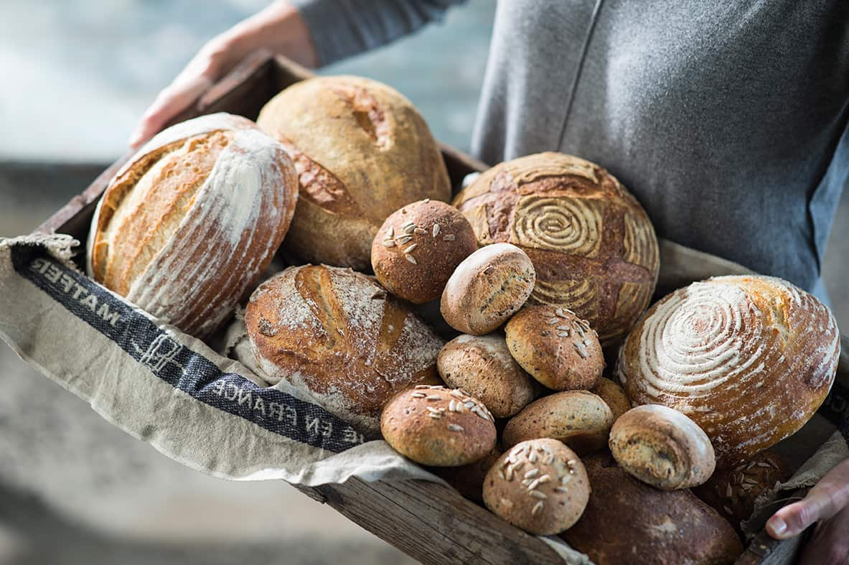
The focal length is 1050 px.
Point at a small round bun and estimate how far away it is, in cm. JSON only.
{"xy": [438, 426], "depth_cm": 76.2}
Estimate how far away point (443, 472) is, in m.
0.791
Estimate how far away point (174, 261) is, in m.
0.874
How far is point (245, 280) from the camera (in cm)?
89.9
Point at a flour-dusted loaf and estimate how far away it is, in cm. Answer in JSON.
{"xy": [194, 219], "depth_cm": 87.2}
